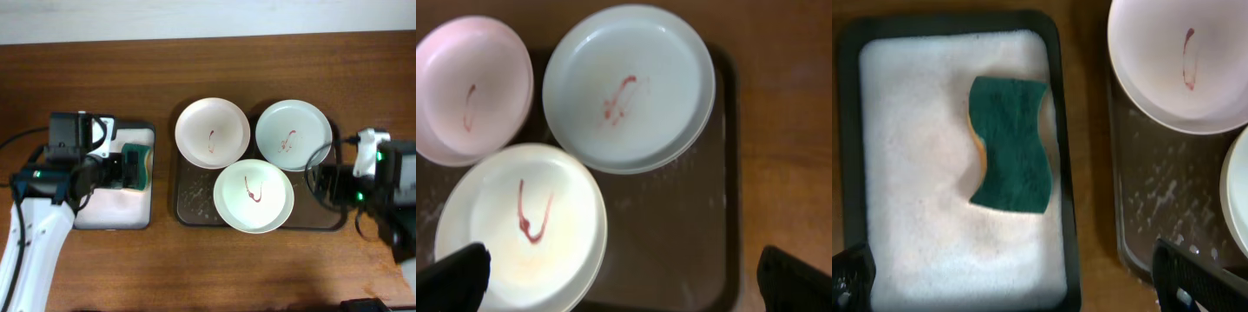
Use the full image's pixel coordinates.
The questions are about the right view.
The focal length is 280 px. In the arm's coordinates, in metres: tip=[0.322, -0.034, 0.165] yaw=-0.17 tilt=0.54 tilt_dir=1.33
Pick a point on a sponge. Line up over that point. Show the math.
Sponge: pixel (1010, 142)
Spot straight below the gripper: (1005, 210)
Gap right in the image ≈ 0.003 m
Gap up in the image ≈ 0.058 m
Image right, in the arm's axes = (cos(yaw), sin(yaw)) = (cos(-0.17), sin(-0.17)) = (0.986, -0.169)
Image up, in the arm's axes = (-sin(yaw), cos(yaw)) = (0.169, 0.986)
Move = gap right × image right + gap up × image up = 0.003 × (0.986, -0.169) + 0.058 × (0.169, 0.986) = (0.013, 0.057) m
Goal = tip + move = (0.322, -0.034) + (0.013, 0.057) = (0.335, 0.023) m
Distance to move = √(0.013² + 0.057²) = 0.058 m
Lined up already (within 0.02 m)? 0.058 ≥ 0.02, so no
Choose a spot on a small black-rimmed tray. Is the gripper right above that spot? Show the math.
Small black-rimmed tray: pixel (850, 130)
Spot straight below the gripper: (1005, 210)
Gap right in the image ≈ -0.141 m
Gap up in the image ≈ 0.070 m
Image right, in the arm's axes = (cos(yaw), sin(yaw)) = (cos(-0.17), sin(-0.17)) = (0.986, -0.169)
Image up, in the arm's axes = (-sin(yaw), cos(yaw)) = (0.169, 0.986)
Move = gap right × image right + gap up × image up = -0.141 × (0.986, -0.169) + 0.070 × (0.169, 0.986) = (-0.127, 0.093) m
Goal = tip + move = (0.322, -0.034) + (-0.127, 0.093) = (0.195, 0.059) m
Distance to move = √((-0.127)² + 0.093²) = 0.157 m
Lined up (within 0.02 m)? 0.157 ≥ 0.02, so no
